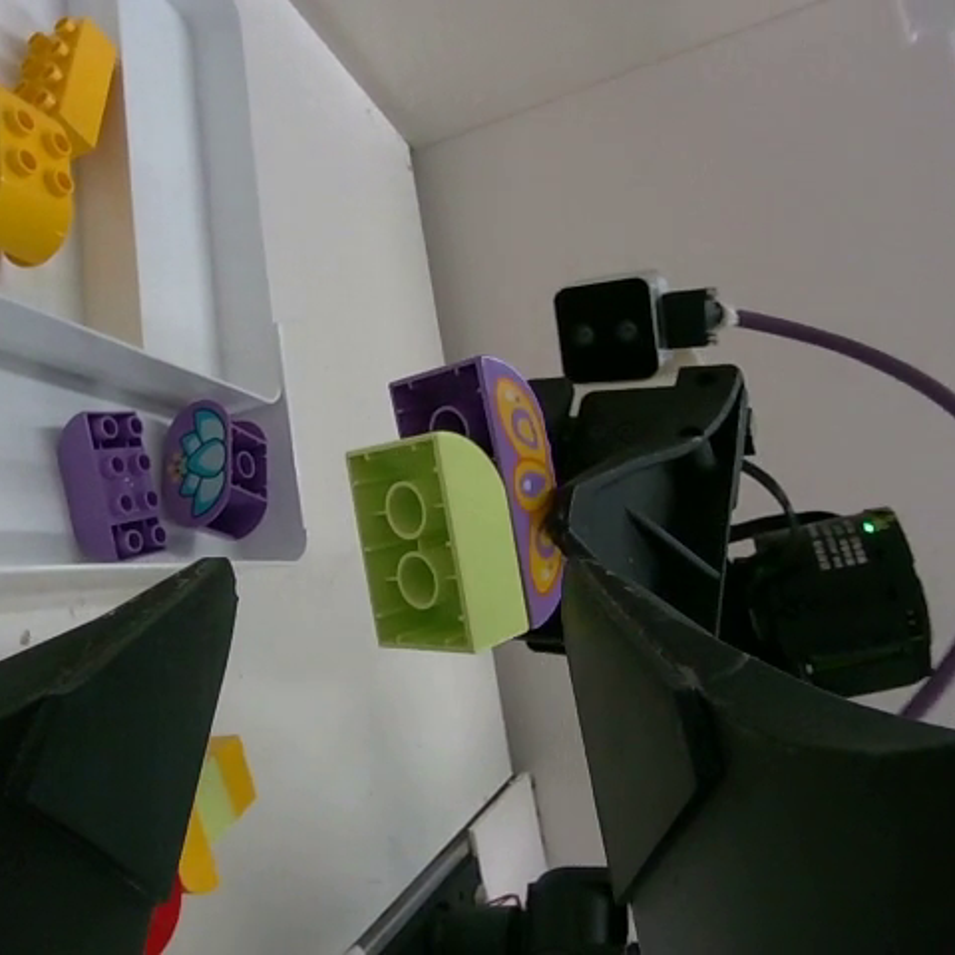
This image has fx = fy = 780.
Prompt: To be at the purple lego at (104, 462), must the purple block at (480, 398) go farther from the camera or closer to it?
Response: farther

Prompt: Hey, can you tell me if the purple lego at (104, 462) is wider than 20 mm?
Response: yes

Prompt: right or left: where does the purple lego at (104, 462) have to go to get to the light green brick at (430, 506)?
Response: right

